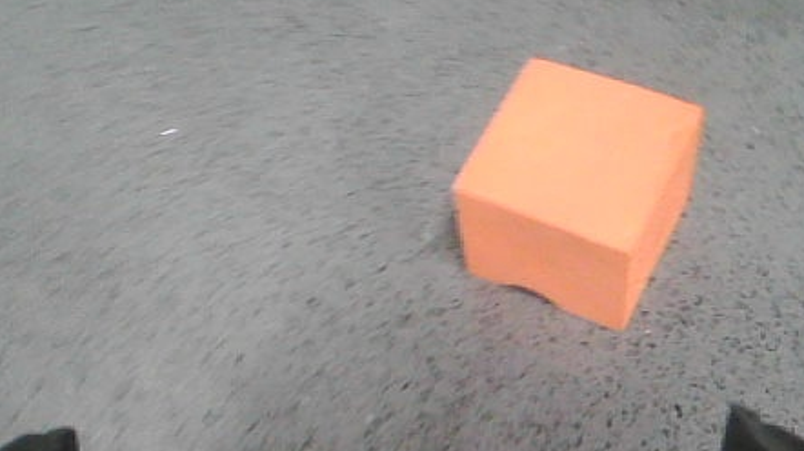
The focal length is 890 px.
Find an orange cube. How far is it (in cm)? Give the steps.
Pixel: (570, 188)
Endpoints: (531, 290), (613, 80)
Apparent size = √((613 - 531)² + (290 - 80)²) = 225 px
True size ≈ 7.7 cm
Depth = focal length · true size / apparent size = 890 · 7.7 / 225 = 30.5 cm
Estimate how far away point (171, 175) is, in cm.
39.0
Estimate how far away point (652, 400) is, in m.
0.308
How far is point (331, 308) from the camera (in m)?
0.347
